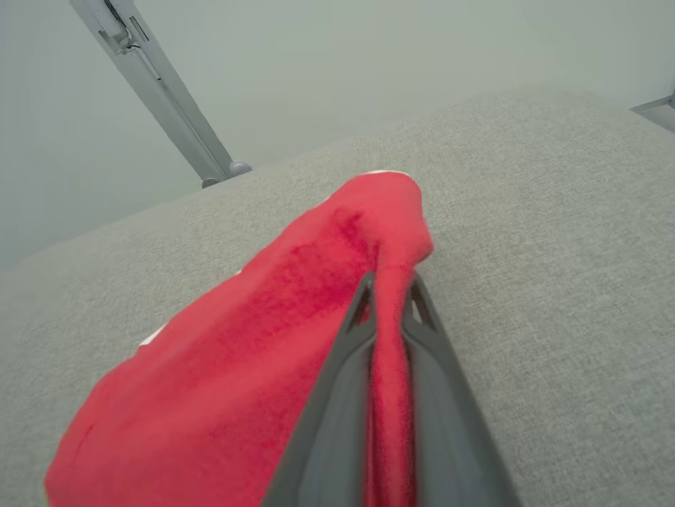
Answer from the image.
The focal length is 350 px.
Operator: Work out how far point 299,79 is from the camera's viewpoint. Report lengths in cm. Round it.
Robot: Somewhere near 60cm.
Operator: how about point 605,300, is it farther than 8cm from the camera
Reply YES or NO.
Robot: YES
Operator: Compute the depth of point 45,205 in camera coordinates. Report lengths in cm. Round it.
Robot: 71cm.
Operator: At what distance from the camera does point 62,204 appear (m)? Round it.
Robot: The camera is 0.72m from point 62,204.
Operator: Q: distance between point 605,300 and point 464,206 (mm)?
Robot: Best guess: 99mm.
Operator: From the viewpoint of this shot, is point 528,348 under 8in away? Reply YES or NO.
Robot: YES
